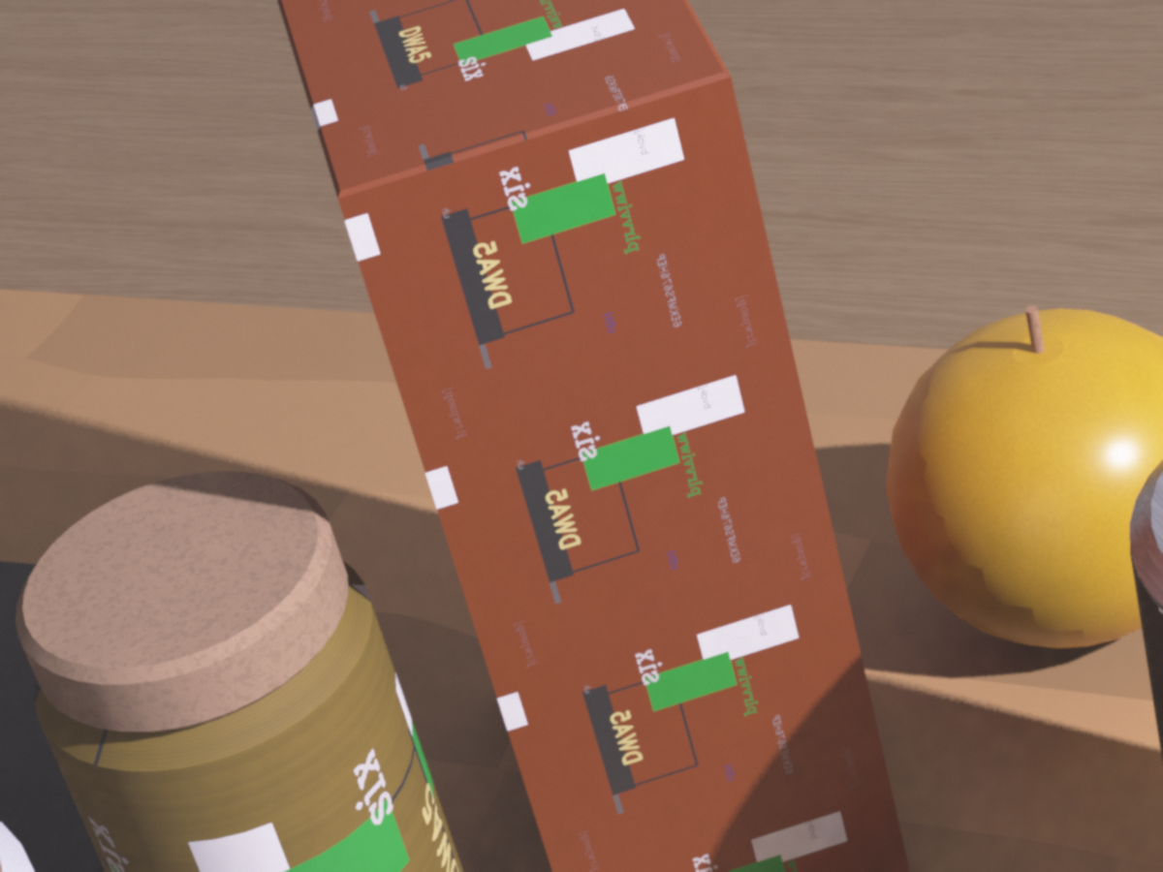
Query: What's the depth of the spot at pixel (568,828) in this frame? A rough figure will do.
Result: approx. 58 centimeters
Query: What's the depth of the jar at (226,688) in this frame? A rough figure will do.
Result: approx. 53 centimeters
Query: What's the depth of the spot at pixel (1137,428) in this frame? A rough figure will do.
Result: approx. 61 centimeters
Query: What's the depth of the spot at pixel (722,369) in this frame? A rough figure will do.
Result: approx. 53 centimeters
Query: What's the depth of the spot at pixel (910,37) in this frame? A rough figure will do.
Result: approx. 272 centimeters
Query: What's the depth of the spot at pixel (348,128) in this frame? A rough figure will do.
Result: approx. 51 centimeters
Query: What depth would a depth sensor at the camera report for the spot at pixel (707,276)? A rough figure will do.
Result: approx. 52 centimeters
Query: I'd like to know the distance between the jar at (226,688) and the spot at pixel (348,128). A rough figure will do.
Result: approx. 10 centimeters
